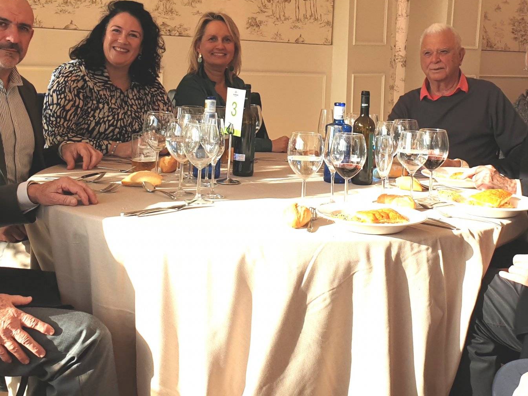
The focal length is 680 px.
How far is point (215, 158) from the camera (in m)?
2.02
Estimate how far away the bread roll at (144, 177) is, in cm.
213.5
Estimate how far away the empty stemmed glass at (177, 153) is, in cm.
192.0
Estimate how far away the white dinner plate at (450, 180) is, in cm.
241.6
